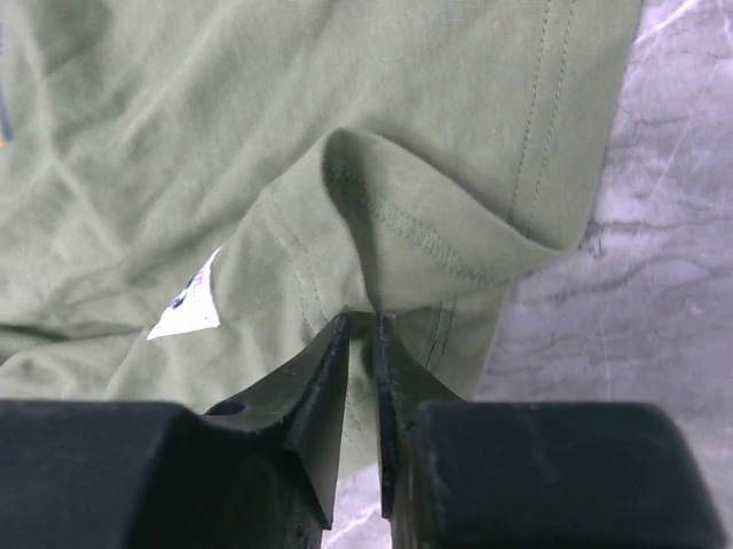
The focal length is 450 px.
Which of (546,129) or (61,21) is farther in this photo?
(61,21)

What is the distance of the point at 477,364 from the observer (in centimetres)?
15.4

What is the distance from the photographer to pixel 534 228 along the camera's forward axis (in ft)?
0.453

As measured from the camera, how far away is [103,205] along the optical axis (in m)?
0.162

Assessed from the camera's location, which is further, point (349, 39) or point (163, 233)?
point (163, 233)

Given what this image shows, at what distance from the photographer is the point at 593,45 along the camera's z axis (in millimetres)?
121

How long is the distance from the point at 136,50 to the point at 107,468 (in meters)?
0.167

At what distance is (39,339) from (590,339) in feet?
0.759

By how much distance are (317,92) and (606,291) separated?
0.111 metres

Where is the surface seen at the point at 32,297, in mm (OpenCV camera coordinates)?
(-144, 11, 187)

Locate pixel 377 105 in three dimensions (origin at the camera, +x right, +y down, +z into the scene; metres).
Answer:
(0.001, -0.052, 0.141)

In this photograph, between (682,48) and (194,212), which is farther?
(194,212)

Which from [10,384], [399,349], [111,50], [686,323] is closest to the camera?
[399,349]

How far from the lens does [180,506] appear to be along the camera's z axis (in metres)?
0.036

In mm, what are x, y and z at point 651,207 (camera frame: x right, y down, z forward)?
(79, -19, 128)

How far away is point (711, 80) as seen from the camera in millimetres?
116

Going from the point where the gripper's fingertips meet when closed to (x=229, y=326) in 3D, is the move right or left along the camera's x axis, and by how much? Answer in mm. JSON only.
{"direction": "left", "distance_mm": 50}

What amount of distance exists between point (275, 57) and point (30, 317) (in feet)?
0.518

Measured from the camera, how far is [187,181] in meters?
0.158

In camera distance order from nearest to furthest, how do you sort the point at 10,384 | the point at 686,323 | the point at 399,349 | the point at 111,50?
1. the point at 399,349
2. the point at 686,323
3. the point at 111,50
4. the point at 10,384

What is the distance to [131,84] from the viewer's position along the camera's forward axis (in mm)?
156

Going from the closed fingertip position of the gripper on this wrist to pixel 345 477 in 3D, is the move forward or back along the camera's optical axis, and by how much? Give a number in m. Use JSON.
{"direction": "forward", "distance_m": 0.041}

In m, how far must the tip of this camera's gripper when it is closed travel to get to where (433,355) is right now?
0.029

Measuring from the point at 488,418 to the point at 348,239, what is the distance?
111mm

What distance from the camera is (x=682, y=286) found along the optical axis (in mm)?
132

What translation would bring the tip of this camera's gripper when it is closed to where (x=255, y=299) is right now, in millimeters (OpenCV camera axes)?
(-38, -9, 14)
